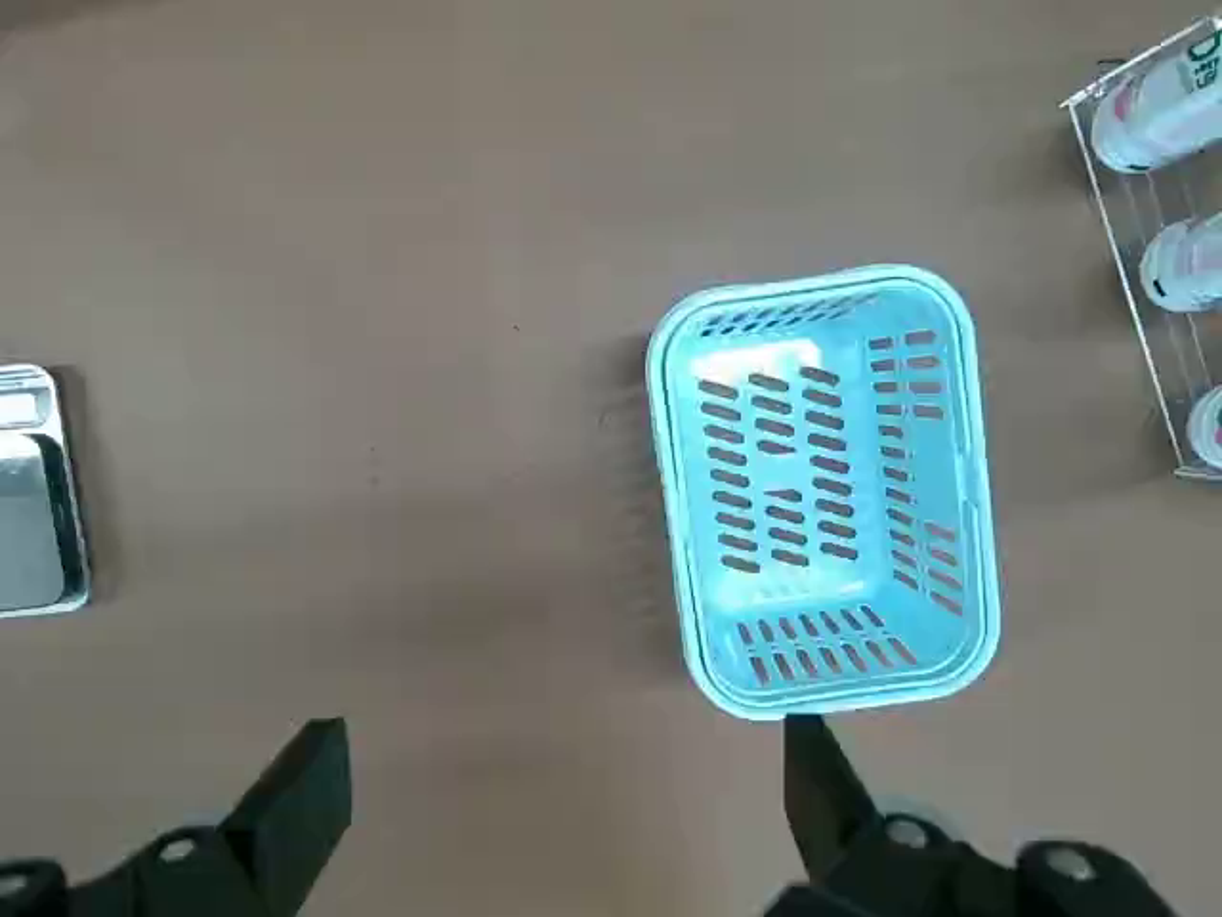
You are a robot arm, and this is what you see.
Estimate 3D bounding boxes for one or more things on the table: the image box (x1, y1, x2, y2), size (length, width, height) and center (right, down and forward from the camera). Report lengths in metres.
1. light blue plastic basket: [649, 266, 1001, 718], [0.265, 0.195, 0.151], [0.134, 0.018, 0.524] m

